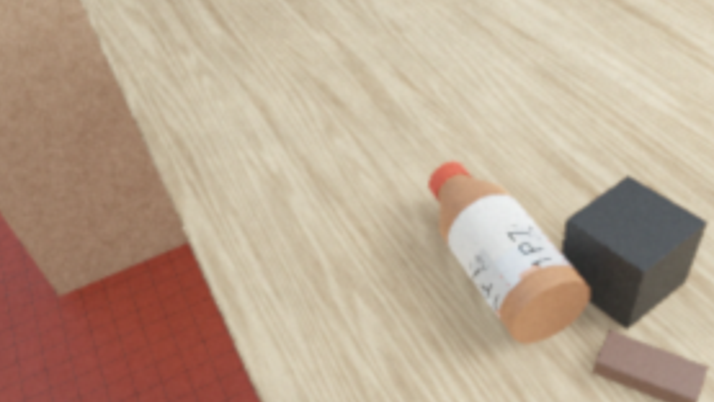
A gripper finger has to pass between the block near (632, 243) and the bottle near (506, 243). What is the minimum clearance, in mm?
Roughly 5 mm.

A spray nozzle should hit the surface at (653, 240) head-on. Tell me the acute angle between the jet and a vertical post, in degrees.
Roughly 1°.

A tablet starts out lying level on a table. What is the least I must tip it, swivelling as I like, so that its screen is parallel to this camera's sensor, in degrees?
Roughly 47°.

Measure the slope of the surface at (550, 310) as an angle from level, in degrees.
Roughly 90°.

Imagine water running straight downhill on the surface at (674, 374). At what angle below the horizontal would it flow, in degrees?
Roughly 1°.

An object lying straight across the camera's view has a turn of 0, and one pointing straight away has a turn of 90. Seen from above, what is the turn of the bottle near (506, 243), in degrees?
Roughly 68°.

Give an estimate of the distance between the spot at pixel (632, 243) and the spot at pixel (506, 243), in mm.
Roughly 72 mm.

